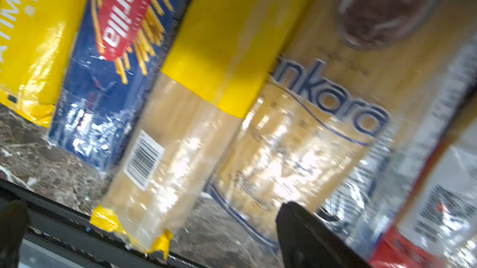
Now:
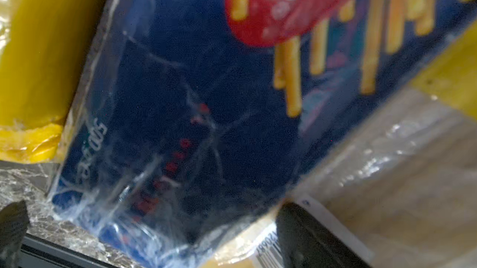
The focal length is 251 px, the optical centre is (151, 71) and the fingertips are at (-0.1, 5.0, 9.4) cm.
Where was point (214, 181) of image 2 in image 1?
[103, 110]
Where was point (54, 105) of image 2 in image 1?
[51, 95]
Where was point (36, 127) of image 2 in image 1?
[44, 104]
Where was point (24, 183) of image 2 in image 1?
[35, 152]
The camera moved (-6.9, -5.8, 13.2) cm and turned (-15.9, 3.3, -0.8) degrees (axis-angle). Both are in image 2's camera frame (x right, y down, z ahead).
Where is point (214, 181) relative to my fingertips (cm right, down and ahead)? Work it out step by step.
Match in image 1: (103, 110)
Lens distortion: small
Without the rotation = (103, 110) rotated by (15.9, -3.3, 0.8) degrees = (88, 39)
Disparity in y = 39 - 181 = -142 px
Pixels from centre = 39 - 71 = -32 px
Depth = (focal length * move down - pixels from centre * move ahead) / disparity = (251 * (-5.8) - (-32) * 13.2) / (-142) = (-1455.8 - (-422.4)) / (-142) = -1033.4 / (-142) = 7.3 cm
Right of the camera ~ 1.9 cm
Down from the camera ~ 3.0 cm
Offset = (right, down, depth) - fingertips = (1.9, 3.0, 7.3) - (-0.1, 5.0, 9.4) = (2.0, -2.0, -2.1) cm
Between the fingers? no
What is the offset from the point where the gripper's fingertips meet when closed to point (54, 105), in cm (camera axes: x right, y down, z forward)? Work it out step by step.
Match in image 1: (51, 95)
Lens distortion: small
Without the rotation = (51, 95) rotated by (15.9, -3.3, 0.8) degrees = (32, 23)
Disparity in y = 23 - 105 = -82 px
Pixels from centre = 23 - 71 = -48 px
Depth = (focal length * move down - pixels from centre * move ahead) / disparity = (251 * (-5.8) - (-48) * 13.2) / (-82) = (-1455.8 - (-633.6)) / (-82) = -822.2 / (-82) = 10.0 cm
Right of the camera = (x - centre x) * depth / focal length = (54 - 151) * 10.0 / 251 = -3.9 cm
Down from the camera = (y - centre y) * depth / focal length = (105 - 71) * 10.0 / 251 = 1.4 cm
Offset = (right, down, depth) - fingertips = (-3.9, 1.4, 10.0) - (-0.1, 5.0, 9.4) = (-3.8, -3.6, 0.6) cm
Between the fingers? no
